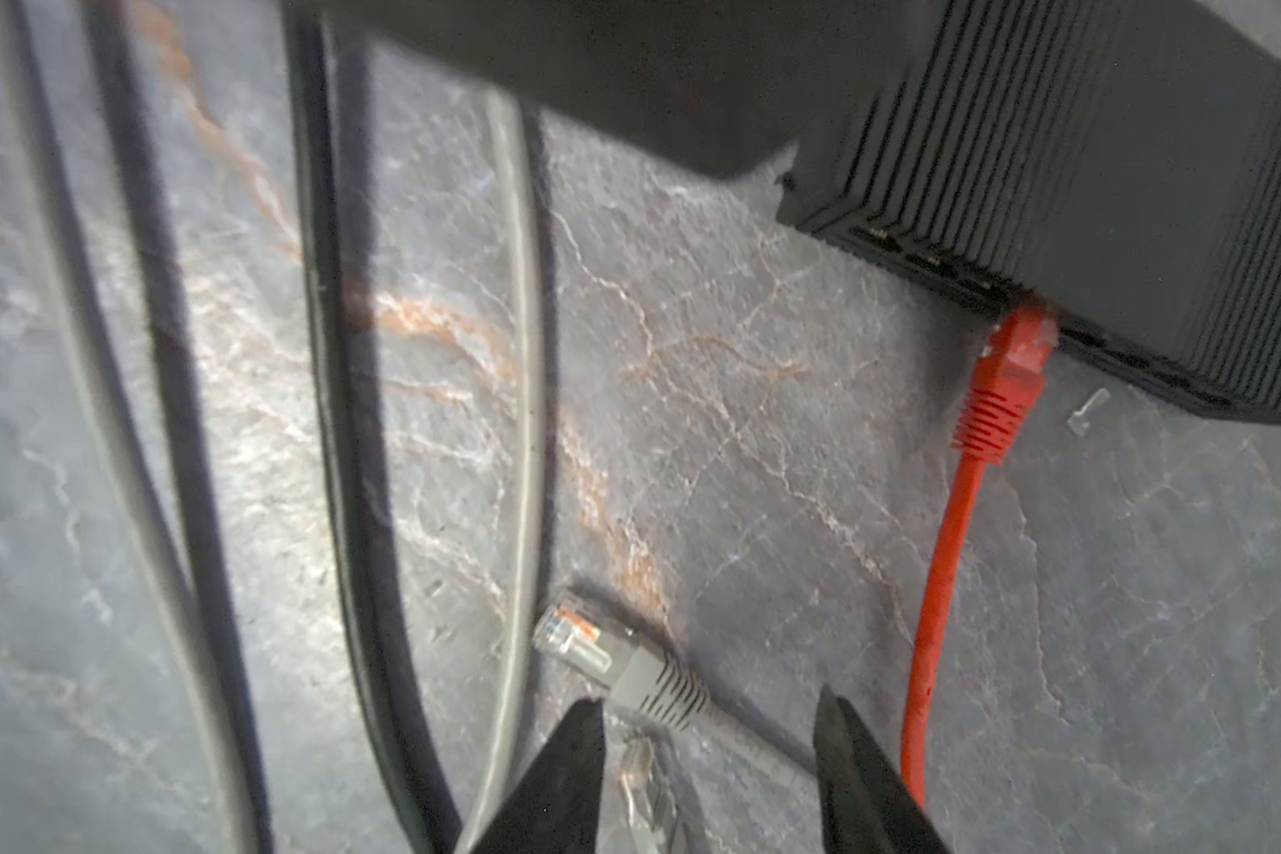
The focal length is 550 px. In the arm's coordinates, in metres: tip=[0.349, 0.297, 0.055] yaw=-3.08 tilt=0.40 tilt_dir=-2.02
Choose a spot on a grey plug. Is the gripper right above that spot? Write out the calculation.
Grey plug: at (596, 649)
Spot straight below the gripper: (667, 614)
Gap right in the picture ≈ -0.017 m
Gap up in the picture ≈ -0.002 m
Picture right, in the arm's axes = (cos(yaw), sin(yaw)) = (cos(-3.08), sin(-3.08)) = (-0.998, -0.062)
Picture up, in the arm's axes = (-sin(yaw), cos(yaw)) = (0.062, -0.998)
Move = gap right * picture right + gap up * picture up = -0.017 * (-0.998, -0.062) + (-0.002) * (0.062, -0.998) = (0.017, 0.003) m
New position = tip + move = (0.349, 0.297) + (0.017, 0.003) = (0.366, 0.300) m
Distance to move = sqrt(0.017^2 + 0.003^2) = 0.017 m
Lined up (within 0.02 m)? 0.017 < 0.02, so yes
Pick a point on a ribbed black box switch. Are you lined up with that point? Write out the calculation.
Ribbed black box switch: at (1141, 162)
Spot straight below the gripper: (667, 614)
Gap right in the picture ≈ 0.097 m
Gap up in the picture ≈ 0.097 m
Picture right, in the arm's axes = (cos(yaw), sin(yaw)) = (cos(-3.08), sin(-3.08)) = (-0.998, -0.062)
Picture up, in the arm's axes = (-sin(yaw), cos(yaw)) = (0.062, -0.998)
Move = gap right * picture right + gap up * picture up = 0.097 * (-0.998, -0.062) + 0.097 * (0.062, -0.998) = (-0.091, -0.103) m
New position = tip + move = (0.349, 0.297) + (-0.091, -0.103) = (0.258, 0.194) m
Distance to move = sqrt((-0.091)^2 + (-0.103)^2) = 0.137 m
Lined up (within 0.02 m)? 0.137 >= 0.02, so no
